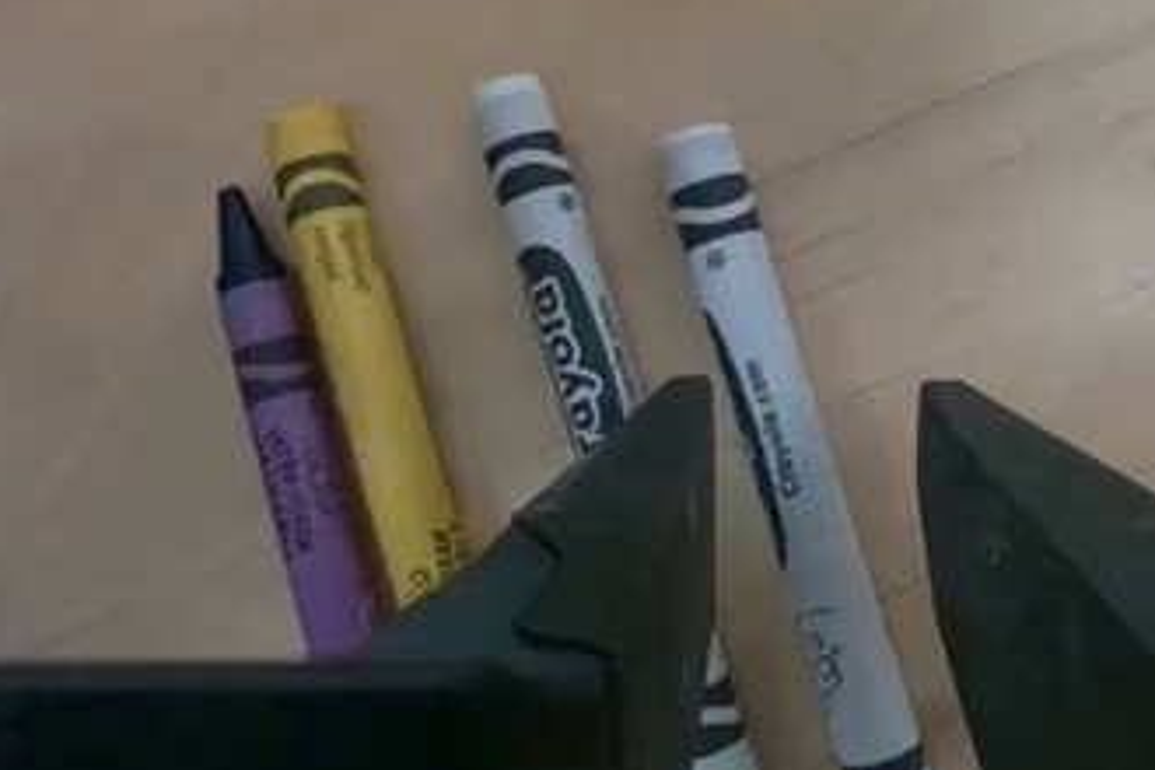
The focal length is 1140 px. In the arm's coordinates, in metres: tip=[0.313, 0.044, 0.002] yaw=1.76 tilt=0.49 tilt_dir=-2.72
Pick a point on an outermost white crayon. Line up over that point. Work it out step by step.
Outermost white crayon: pixel (712, 197)
Spot straight below the gripper: (825, 423)
Gap right in the picture ≈ -0.012 m
Gap up in the picture ≈ 0.025 m
Picture right, in the arm's axes = (cos(yaw), sin(yaw)) = (cos(1.76), sin(1.76)) = (-0.188, 0.982)
Picture up, in the arm's axes = (-sin(yaw), cos(yaw)) = (-0.982, -0.188)
Move = gap right · picture right + gap up · picture up = -0.012 · (-0.188, 0.982) + 0.025 · (-0.982, -0.188) = (-0.022, -0.016) m
New position = tip + move = (0.313, 0.044) + (-0.022, -0.016) = (0.291, 0.028) m
Length of the move = √((-0.022)² + (-0.016)²) = 0.027 m
Lined up already (within 0.02 m)? 0.027 ≥ 0.02, so no
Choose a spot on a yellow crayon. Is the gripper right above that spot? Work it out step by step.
Yellow crayon: pixel (323, 187)
Spot straight below the gripper: (825, 423)
Gap right in the picture ≈ -0.056 m
Gap up in the picture ≈ 0.027 m
Picture right, in the arm's axes = (cos(yaw), sin(yaw)) = (cos(1.76), sin(1.76)) = (-0.188, 0.982)
Picture up, in the arm's axes = (-sin(yaw), cos(yaw)) = (-0.982, -0.188)
Move = gap right · picture right + gap up · picture up = -0.056 · (-0.188, 0.982) + 0.027 · (-0.982, -0.188) = (-0.016, -0.060) m
New position = tip + move = (0.313, 0.044) + (-0.016, -0.060) = (0.297, -0.016) m
Length of the move = √((-0.016)² + (-0.060)²) = 0.062 m
Lined up (within 0.02 m)? 0.062 ≥ 0.02, so no
